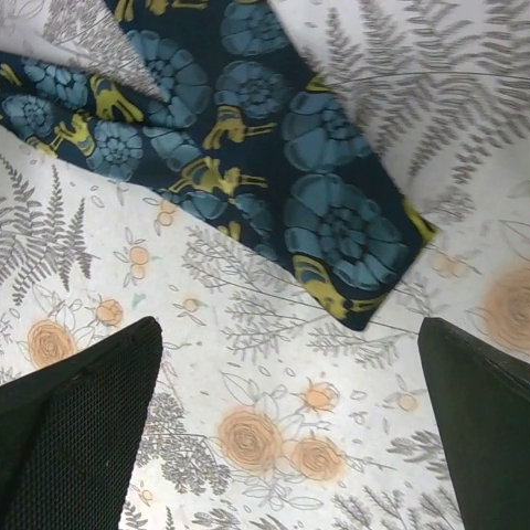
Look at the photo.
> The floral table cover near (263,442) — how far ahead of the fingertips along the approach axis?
0.021 m
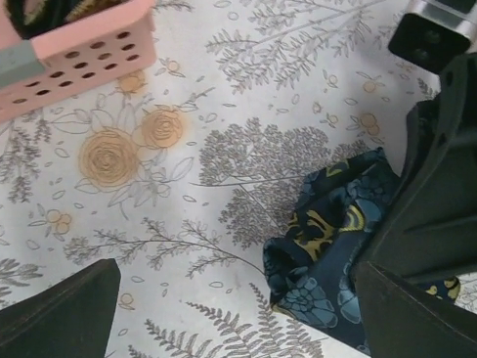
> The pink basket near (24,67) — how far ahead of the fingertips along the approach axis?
0.099 m
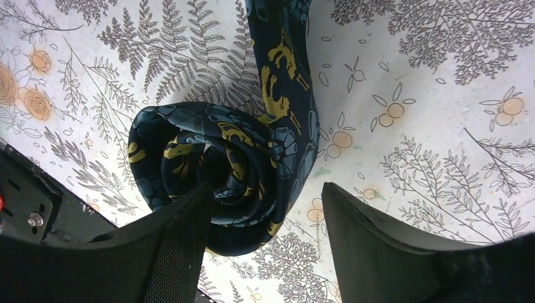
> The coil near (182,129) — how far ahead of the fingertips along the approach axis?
0.037 m
